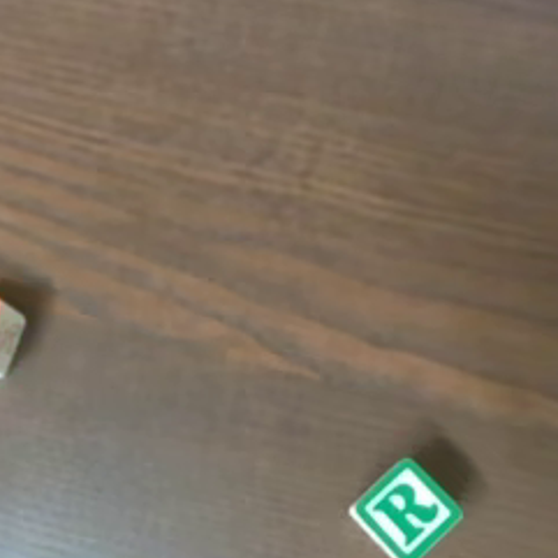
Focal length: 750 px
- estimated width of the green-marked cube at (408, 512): 0.030 metres
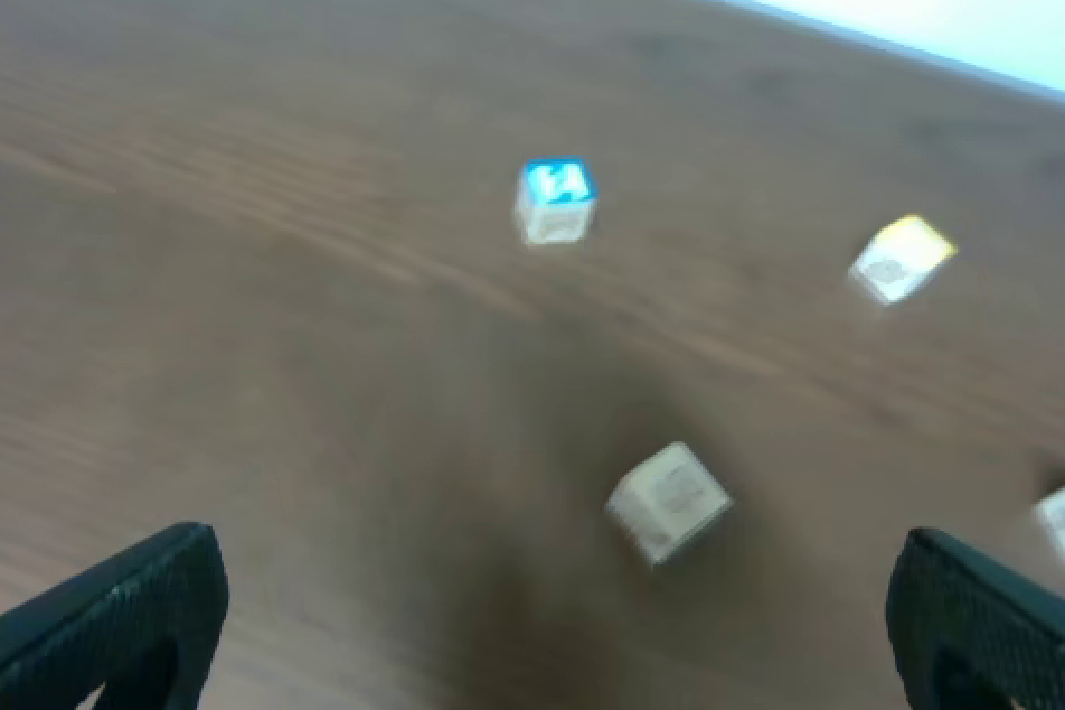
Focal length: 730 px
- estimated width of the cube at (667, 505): 0.037 metres
